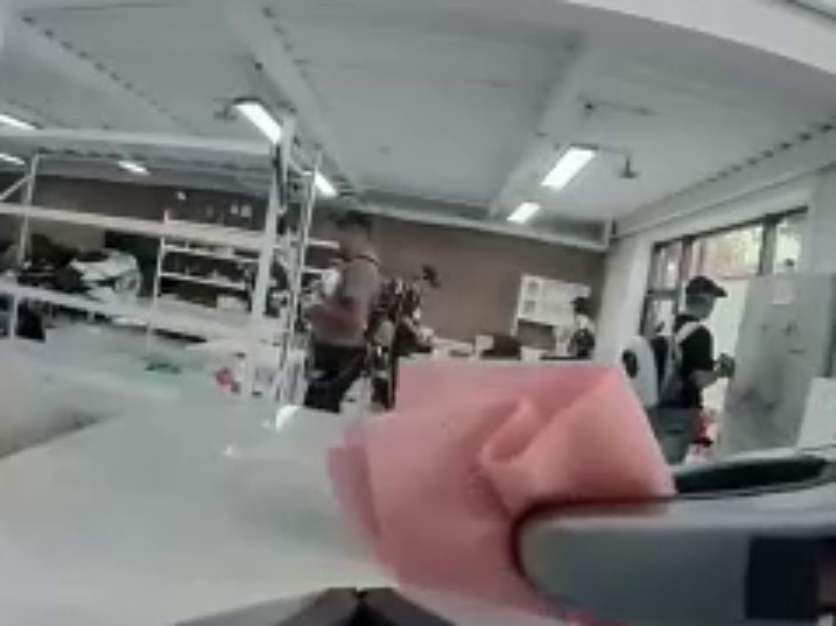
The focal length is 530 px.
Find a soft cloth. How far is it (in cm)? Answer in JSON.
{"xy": [477, 449], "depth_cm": 14.3}
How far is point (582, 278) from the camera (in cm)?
466.3
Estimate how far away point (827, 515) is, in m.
0.088
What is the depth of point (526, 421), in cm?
14.1
